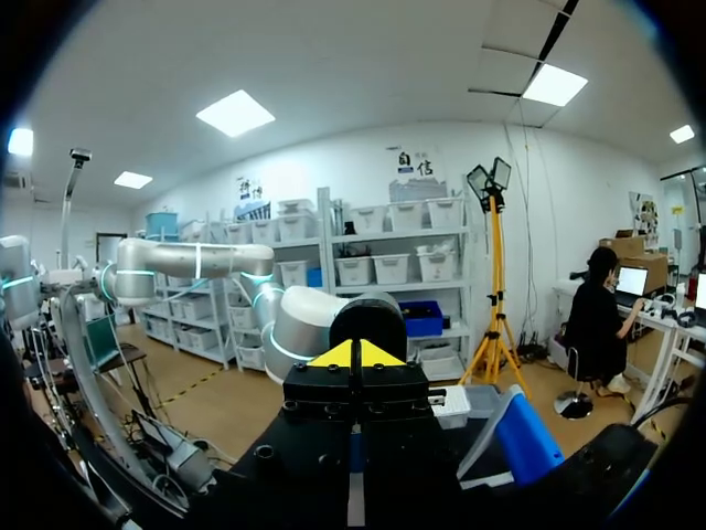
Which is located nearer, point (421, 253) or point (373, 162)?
point (421, 253)

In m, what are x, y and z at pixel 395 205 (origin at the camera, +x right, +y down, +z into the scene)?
(0.302, -0.414, 1.824)

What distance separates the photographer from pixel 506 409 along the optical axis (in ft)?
0.72

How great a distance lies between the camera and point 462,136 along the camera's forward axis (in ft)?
6.99

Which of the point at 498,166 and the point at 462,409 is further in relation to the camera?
the point at 498,166

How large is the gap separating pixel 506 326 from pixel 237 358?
107.07 inches

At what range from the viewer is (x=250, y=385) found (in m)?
1.89

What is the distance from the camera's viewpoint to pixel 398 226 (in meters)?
1.84

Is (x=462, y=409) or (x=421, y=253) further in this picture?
(x=421, y=253)

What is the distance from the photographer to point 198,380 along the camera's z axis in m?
1.82

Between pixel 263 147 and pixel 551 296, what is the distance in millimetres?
3886

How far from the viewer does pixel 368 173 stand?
7.726ft

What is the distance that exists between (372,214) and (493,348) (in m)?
1.49

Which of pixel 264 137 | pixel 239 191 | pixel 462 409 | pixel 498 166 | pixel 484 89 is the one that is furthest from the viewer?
pixel 239 191

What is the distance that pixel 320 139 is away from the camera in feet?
8.10

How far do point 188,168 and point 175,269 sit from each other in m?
3.19

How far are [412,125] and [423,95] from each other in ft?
1.66

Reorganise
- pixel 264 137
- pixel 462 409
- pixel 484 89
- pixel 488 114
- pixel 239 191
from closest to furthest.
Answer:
1. pixel 462 409
2. pixel 484 89
3. pixel 488 114
4. pixel 264 137
5. pixel 239 191

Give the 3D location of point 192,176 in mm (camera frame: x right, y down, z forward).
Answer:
(-2623, -1291, 2851)

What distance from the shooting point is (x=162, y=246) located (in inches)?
18.49

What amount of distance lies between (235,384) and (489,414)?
7.573 ft

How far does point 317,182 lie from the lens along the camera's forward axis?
2474 millimetres

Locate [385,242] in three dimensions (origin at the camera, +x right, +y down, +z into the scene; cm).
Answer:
(26.6, -14.6, 222.8)
